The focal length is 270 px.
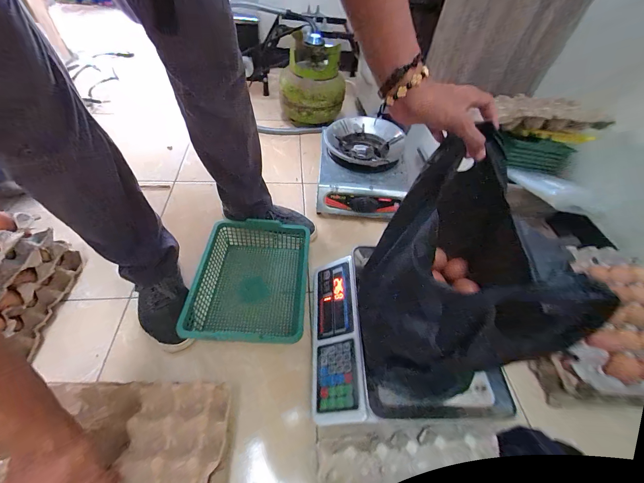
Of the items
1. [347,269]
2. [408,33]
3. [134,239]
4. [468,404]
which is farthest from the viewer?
[347,269]

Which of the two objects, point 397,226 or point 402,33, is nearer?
point 402,33

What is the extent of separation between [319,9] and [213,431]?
1615 millimetres

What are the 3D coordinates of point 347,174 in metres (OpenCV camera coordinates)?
(0.076, -0.198, 0.800)

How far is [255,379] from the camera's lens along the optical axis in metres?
0.531

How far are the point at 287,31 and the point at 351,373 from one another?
46.40 inches

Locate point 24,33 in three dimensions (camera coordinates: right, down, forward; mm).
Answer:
(-317, -222, 290)

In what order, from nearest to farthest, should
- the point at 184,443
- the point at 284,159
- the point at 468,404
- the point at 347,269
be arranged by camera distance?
the point at 184,443 → the point at 468,404 → the point at 347,269 → the point at 284,159

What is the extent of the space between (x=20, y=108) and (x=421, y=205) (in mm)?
497

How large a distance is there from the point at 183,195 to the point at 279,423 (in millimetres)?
725

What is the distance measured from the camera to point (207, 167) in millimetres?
594

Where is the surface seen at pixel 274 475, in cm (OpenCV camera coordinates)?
(-7.8, 38.0, 44.2)

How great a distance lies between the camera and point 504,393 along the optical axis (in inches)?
17.56

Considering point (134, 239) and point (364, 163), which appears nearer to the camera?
point (134, 239)

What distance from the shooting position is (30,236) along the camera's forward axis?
1.772 ft

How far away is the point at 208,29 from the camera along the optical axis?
0.395 m

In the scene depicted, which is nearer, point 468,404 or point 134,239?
point 468,404

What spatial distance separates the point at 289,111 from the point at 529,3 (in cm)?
77.1

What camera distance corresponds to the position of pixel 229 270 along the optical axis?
0.678m

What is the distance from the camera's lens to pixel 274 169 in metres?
0.958

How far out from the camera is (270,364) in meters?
0.552

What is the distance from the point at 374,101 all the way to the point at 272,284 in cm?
69.7

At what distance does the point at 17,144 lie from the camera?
0.306m
